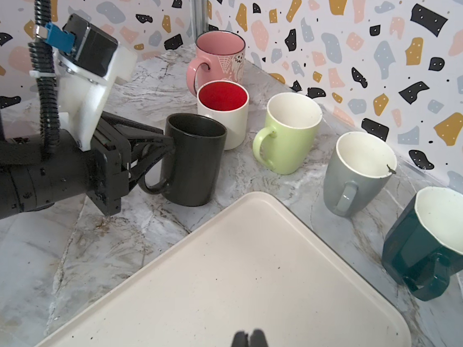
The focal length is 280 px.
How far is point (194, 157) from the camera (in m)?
0.351
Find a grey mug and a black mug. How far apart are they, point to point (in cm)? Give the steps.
Grey mug: at (361, 183), depth ≈ 35.1 cm
Black mug: at (190, 163), depth ≈ 35.6 cm
Gap in the image plane ≈ 21.8 cm
Depth gap = 35.6 - 35.1 = 0.5 cm
Total distance = sqrt(gap in the image plane^2 + depth gap^2) = sqrt(21.8^2 + 0.5^2) = 21.8 cm
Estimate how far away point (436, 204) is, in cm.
33.0
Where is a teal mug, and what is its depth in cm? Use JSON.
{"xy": [422, 264], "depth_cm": 31.3}
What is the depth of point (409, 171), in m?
0.506
